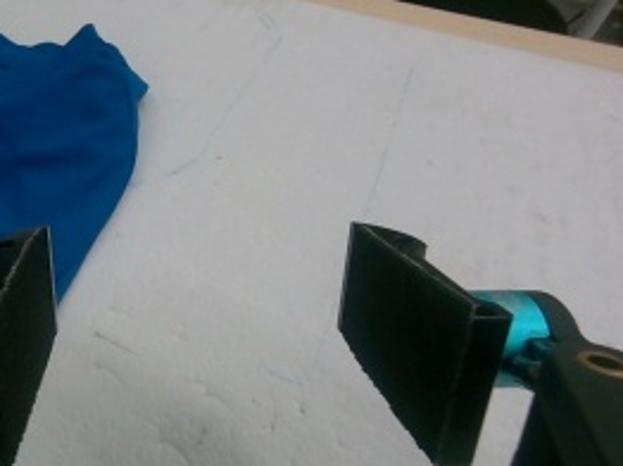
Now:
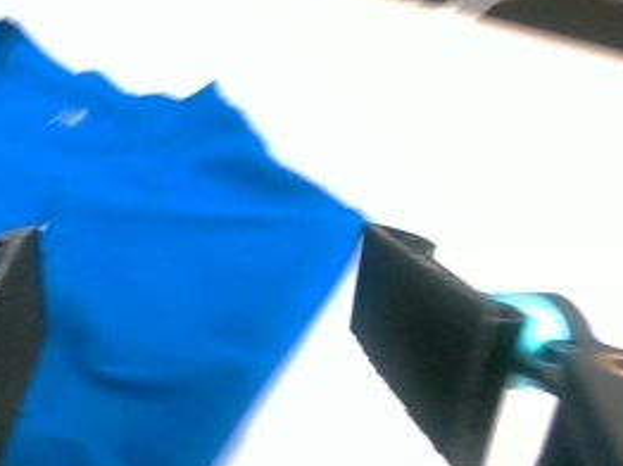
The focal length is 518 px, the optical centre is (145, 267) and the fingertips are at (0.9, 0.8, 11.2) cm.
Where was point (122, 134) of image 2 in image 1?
[14, 77]
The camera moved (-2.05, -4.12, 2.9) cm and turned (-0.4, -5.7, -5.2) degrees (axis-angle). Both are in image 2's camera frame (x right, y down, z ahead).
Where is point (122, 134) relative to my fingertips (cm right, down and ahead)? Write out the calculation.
Match in image 1: (14, 77)
Lens distortion: small
Without the rotation = (14, 77) rotated by (0.4, 5.7, 5.2) degrees = (85, 68)
Shift in y = 68 - 134 = -66 px
Pixels from centre = 68 - 267 = -199 px
Depth = (focal length × move down - pixels from centre × move ahead) / shift = (518 × (-4.12) - (-199) × 2.9) / (-66) = (-2134.16 - (-577.1)) / (-66) = -1557.06 / (-66) = 23.6 cm
Right of the camera = (x - centre x) × depth / focal length = (122 - 145) × 23.6 / 518 = -1.0 cm
Down from the camera = (y - centre y) × depth / focal length = (134 - 267) × 23.6 / 518 = -6.1 cm
Offset = (right, down, depth) - fingertips = (-1.0, -6.1, 23.6) - (0.9, 0.8, 11.2) = (-1.9, -6.9, 12.4) cm
Would closing now pinch that exact spot? no
